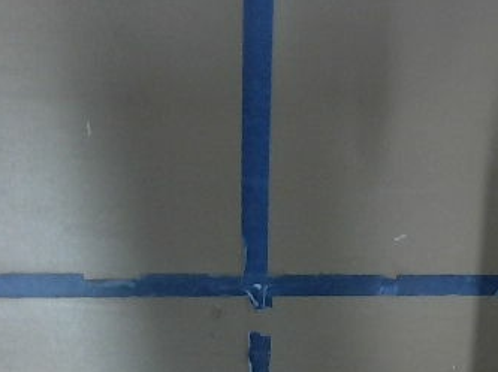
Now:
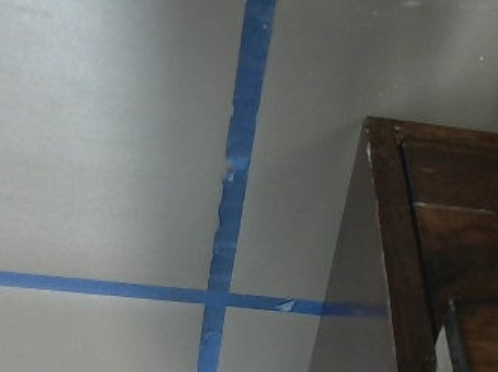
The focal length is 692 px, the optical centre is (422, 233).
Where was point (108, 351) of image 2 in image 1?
out of view
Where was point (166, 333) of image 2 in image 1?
out of view
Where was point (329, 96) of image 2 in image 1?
out of view
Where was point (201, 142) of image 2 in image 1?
out of view
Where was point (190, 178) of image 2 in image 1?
out of view
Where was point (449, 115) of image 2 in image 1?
out of view
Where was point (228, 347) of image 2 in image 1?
out of view
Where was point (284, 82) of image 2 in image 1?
out of view
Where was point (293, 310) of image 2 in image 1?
out of view
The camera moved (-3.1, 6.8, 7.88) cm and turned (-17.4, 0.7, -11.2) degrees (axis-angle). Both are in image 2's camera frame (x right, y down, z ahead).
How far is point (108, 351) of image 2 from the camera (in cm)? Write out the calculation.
In image 1: out of view, so can't triangulate
Depth by eye ≈ 35.4 cm
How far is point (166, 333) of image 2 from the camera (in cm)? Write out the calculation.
In image 1: out of view, so can't triangulate
Depth by eye ≈ 35.0 cm
